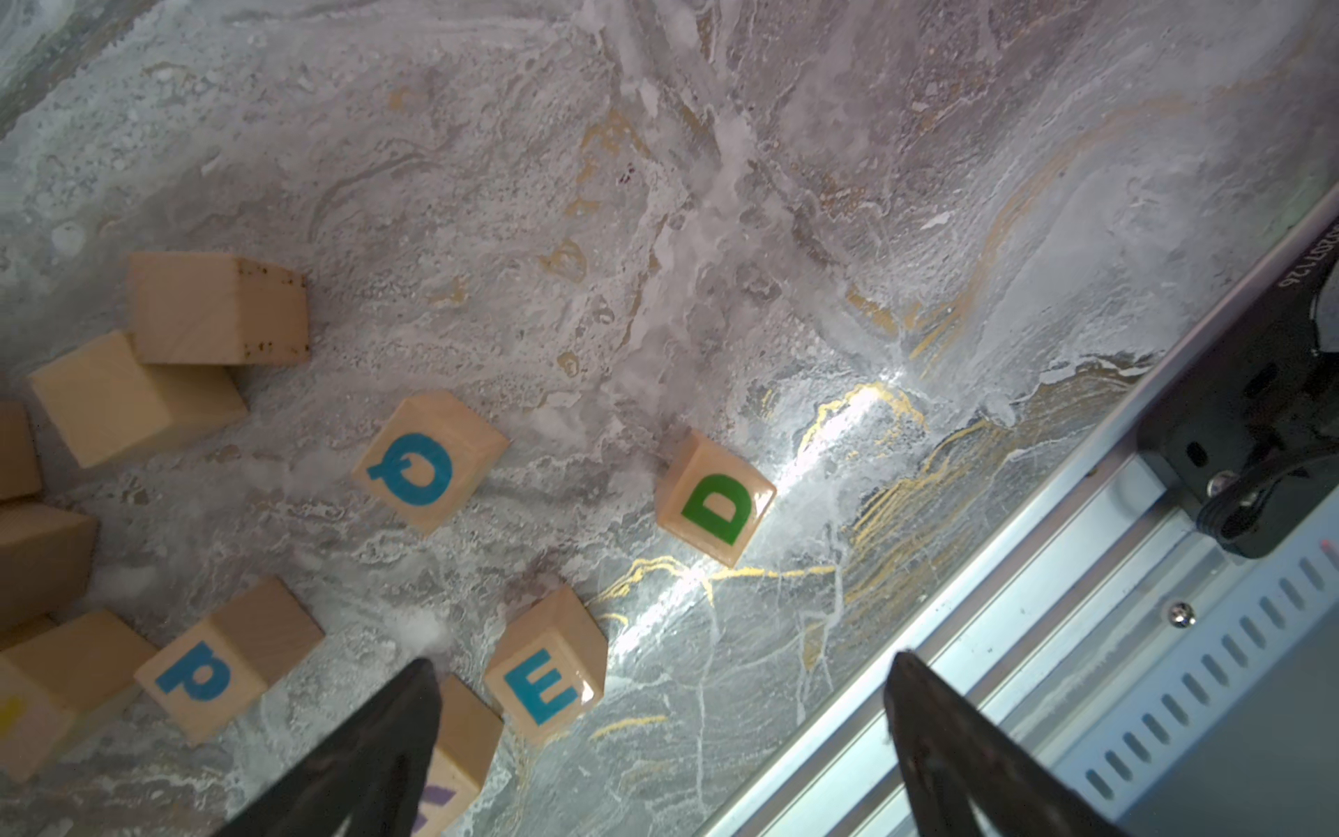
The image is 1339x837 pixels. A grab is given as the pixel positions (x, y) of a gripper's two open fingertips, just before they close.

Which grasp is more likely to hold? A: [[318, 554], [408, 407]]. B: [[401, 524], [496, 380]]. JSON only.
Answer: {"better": "B", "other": "finger_hits_object"}

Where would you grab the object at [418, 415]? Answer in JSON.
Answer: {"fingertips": [[386, 403], [510, 500]]}

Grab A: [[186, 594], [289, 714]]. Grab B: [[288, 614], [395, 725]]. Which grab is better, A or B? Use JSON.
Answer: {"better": "A", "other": "finger_hits_object"}

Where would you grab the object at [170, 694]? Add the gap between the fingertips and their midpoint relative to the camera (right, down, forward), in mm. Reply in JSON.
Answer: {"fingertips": [[198, 557], [317, 718]], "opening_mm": 68, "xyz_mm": [-145, 77, 168]}

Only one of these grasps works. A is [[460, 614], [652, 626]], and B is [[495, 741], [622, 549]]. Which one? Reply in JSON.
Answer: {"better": "A", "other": "blocked"}

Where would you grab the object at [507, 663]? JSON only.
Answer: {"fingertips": [[496, 565], [612, 721]]}

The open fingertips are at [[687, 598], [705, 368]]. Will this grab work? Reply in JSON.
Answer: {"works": true}

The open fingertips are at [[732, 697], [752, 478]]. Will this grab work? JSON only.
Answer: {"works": false, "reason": "finger_hits_object"}

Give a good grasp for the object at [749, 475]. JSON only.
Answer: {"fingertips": [[645, 448], [767, 523]]}

